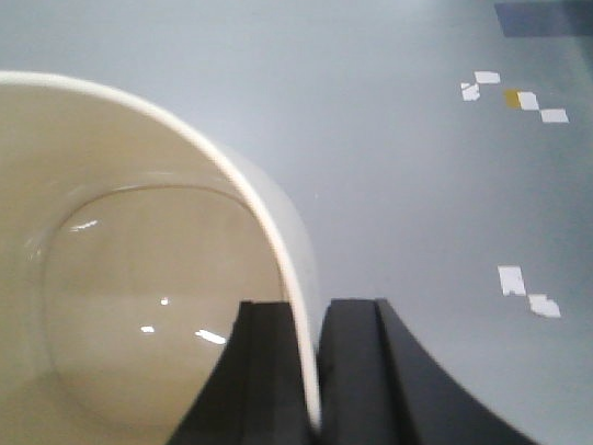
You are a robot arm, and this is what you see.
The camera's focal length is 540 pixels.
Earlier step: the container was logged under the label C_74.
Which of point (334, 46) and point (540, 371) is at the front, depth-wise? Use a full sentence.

Of point (540, 371) and point (334, 46), the one nearer the lens is point (540, 371).

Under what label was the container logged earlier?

C_74

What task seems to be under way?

The gripper seems to be holding or moving a cream-colored container over a gray surface.

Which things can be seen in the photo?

A cream-rimmed round container, dark gripper fingers, small white and yellowish pieces, and a gray surface.

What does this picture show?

A close-up view from above shows a rounded, cream-colored container with liquid-like contents beside dark gripper fingers, over a gray surface with small white and yellow pieces.

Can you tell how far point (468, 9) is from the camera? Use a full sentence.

Point (468, 9) has a depth from the camera of 176 cm.

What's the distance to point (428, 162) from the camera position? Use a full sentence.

Point (428, 162) appears at a camera distance of 139 cm.

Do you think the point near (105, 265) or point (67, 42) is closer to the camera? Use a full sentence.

In the comparison between the point near (105, 265) and point (67, 42), the closer to the camera is the point near (105, 265).

